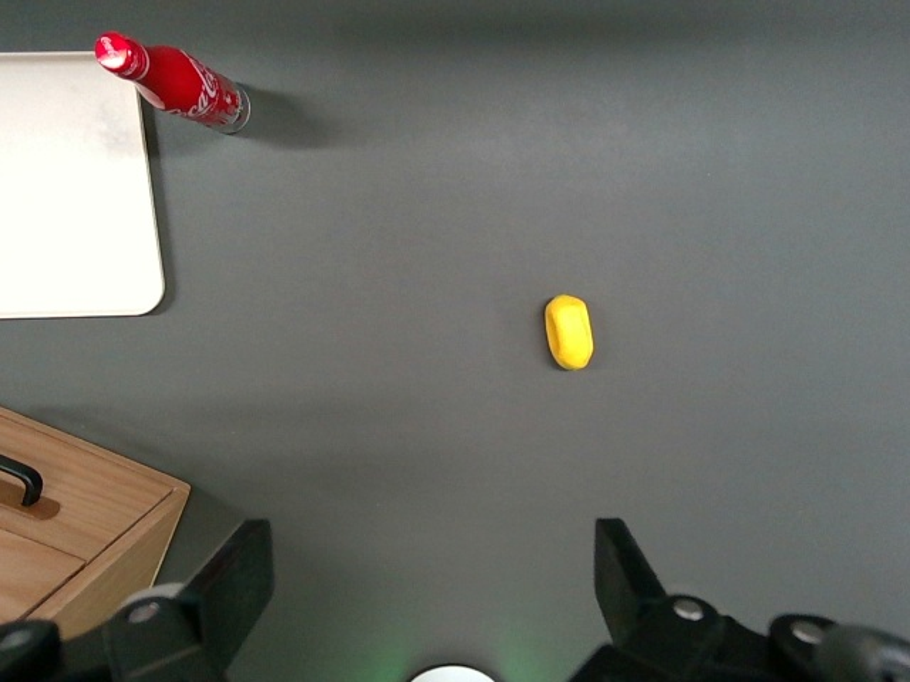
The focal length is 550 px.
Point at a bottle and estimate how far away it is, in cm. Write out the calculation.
Pixel: (181, 85)
Edge pixels: (155, 107), (187, 55)
Size in pixels = sqrt((187 - 155)^2 + (107 - 55)^2) = 61 px
True size: about 5.1 cm
Depth = focal length * true size / size in pixels = 550 * 5.1 / 61 = 46.0 cm
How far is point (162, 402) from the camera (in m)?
0.625
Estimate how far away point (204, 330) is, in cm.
60.9
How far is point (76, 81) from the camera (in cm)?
55.5
